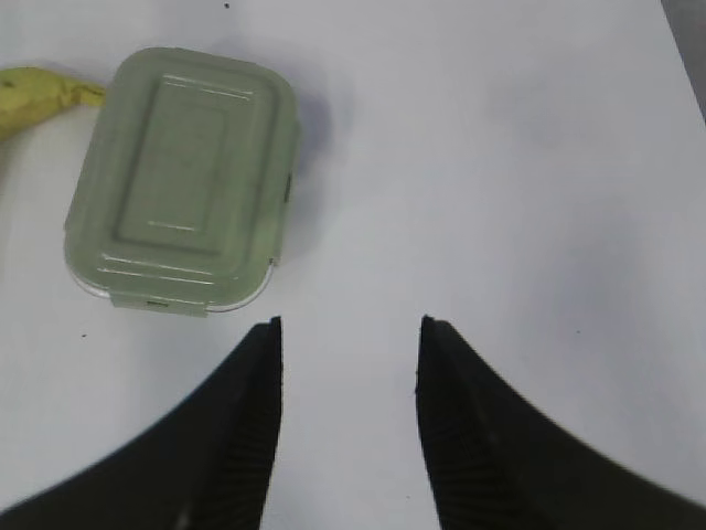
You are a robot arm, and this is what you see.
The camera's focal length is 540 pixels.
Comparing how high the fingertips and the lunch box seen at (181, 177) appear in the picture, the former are lower.
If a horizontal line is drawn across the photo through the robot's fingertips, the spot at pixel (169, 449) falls below it.
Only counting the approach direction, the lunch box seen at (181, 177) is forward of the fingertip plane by 170 mm.
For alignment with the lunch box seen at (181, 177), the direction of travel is left.
